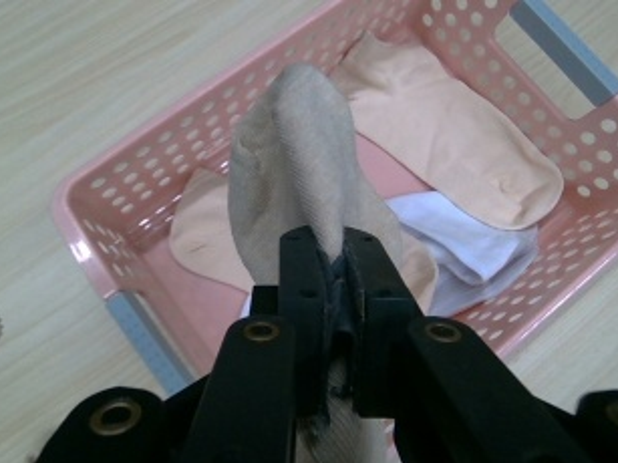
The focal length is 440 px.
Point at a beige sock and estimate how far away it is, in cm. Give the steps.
Location: (443, 131)
Edges: (349, 54), (541, 216)
Size in the image = sqrt((541 - 349)^2 + (216 - 54)^2) = 251 px
Physical size ≈ 17.6 cm
Depth = focal length * physical size / size in the image = 440 * 17.6 / 251 = 30.9 cm
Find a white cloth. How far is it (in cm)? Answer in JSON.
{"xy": [482, 254], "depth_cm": 27.4}
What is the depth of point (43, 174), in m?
0.312
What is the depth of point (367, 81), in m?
0.321
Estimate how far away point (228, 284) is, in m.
0.296
